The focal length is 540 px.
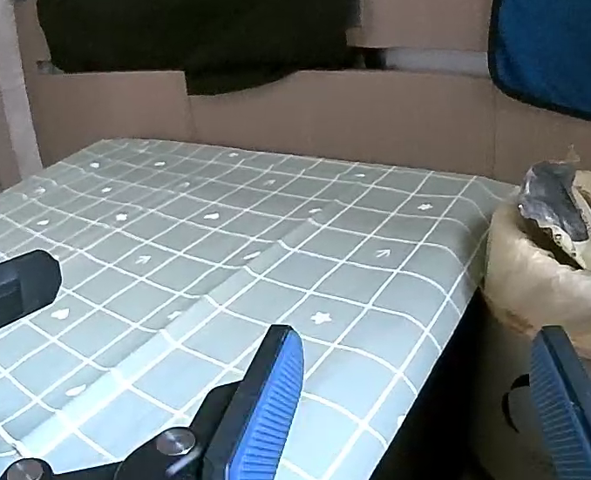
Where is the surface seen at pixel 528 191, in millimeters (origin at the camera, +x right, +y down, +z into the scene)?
(184, -38, 397)

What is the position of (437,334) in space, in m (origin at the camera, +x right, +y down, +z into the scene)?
(0.098, 0.068, 0.365)

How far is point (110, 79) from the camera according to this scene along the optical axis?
2.766ft

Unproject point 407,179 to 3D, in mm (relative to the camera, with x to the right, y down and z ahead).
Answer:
(123, -67, 580)

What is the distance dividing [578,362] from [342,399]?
224mm

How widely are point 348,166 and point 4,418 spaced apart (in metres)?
0.462

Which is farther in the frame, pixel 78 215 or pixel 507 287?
pixel 78 215

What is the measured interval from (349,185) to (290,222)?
0.325 ft

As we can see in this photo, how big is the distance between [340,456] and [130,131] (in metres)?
0.727

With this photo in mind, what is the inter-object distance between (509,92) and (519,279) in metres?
0.232

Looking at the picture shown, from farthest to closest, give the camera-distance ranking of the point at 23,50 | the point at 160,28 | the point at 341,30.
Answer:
1. the point at 23,50
2. the point at 160,28
3. the point at 341,30

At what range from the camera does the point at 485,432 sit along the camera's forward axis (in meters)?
0.462

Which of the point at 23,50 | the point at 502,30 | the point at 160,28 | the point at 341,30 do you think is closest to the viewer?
the point at 502,30

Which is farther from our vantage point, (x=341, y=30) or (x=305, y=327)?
(x=341, y=30)

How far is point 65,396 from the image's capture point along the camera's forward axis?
317 millimetres

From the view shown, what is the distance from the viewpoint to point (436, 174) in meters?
0.582

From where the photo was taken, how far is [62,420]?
0.294m

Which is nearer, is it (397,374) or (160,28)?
(397,374)

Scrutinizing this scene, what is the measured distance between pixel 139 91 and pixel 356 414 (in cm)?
67.7

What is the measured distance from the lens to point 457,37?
20.23 inches

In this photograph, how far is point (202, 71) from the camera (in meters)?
0.715

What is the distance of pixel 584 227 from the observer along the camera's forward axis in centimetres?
37.0

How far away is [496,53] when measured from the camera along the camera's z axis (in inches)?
19.17
